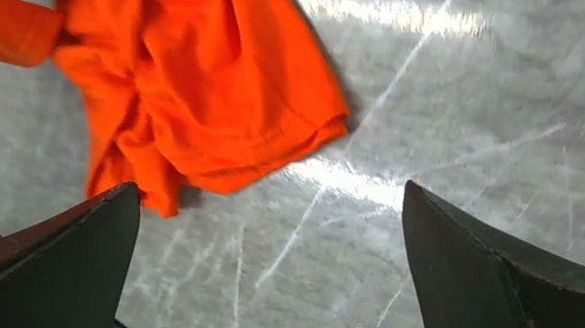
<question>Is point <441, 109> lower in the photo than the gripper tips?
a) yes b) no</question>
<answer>b</answer>
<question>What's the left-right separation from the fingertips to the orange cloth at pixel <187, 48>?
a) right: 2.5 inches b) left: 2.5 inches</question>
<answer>b</answer>
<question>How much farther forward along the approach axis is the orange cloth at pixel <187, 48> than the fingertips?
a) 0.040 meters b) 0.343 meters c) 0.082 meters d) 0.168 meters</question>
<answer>d</answer>
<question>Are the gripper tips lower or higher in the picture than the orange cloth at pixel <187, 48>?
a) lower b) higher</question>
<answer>a</answer>
